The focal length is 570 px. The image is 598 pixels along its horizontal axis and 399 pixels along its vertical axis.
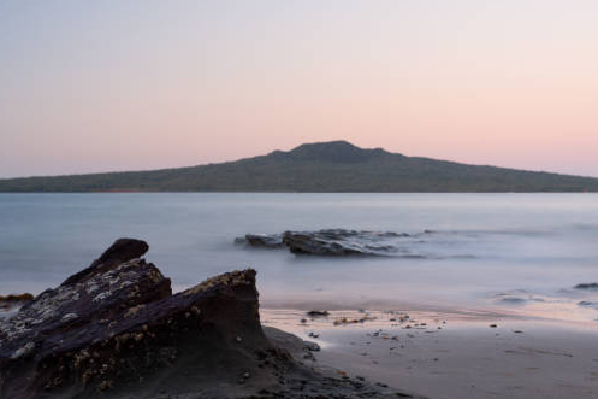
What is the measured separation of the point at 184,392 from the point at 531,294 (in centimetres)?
1052

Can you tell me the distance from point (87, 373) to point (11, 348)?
4.88 feet

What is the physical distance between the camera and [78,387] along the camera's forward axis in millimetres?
4517

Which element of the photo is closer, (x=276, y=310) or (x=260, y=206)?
(x=276, y=310)

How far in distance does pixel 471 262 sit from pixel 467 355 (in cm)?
1397

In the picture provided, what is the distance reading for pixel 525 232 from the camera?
34883 mm

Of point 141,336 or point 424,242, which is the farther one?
point 424,242

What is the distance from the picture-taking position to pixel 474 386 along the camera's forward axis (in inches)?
205

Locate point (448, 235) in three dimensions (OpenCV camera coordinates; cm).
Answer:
(802, 195, 3064)

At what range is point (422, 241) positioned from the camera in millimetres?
25743

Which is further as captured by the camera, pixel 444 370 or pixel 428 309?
pixel 428 309

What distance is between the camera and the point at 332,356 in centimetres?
614

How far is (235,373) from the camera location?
4499 mm

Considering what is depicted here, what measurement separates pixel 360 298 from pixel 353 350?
18.5 ft

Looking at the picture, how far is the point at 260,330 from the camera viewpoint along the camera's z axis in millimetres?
5061

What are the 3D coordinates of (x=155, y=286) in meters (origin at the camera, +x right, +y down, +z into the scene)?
(-1.52, 0.92, 5.98)

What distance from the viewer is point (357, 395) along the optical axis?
171 inches

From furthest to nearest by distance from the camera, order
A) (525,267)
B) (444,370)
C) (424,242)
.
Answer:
(424,242)
(525,267)
(444,370)

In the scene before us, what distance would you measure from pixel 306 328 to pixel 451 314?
3.22 m

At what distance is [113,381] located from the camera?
14.6 feet

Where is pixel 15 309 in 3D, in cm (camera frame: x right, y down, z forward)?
(-519, 200, 1022)

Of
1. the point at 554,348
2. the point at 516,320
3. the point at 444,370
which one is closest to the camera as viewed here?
the point at 444,370

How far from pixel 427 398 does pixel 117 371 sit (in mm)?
2482
